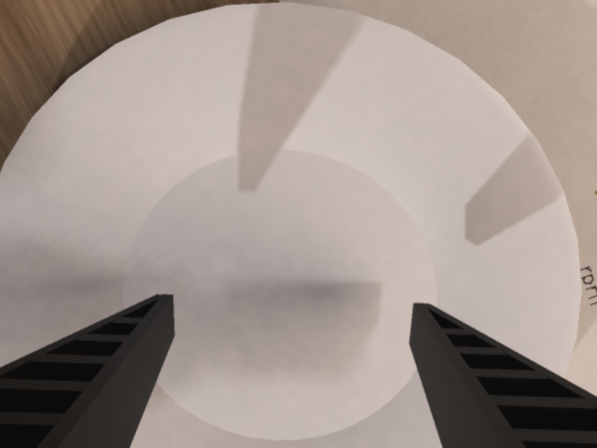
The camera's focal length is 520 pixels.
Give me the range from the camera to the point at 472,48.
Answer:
Around 146 millimetres.
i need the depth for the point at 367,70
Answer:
Around 135 millimetres.
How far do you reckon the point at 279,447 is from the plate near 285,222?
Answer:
Around 78 millimetres.
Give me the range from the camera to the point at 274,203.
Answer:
Around 154 millimetres.
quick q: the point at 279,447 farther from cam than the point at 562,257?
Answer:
Yep.
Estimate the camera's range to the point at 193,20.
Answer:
Around 130 millimetres.
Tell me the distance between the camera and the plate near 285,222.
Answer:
Around 156 millimetres.
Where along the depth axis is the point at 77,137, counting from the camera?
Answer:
Around 140 millimetres.
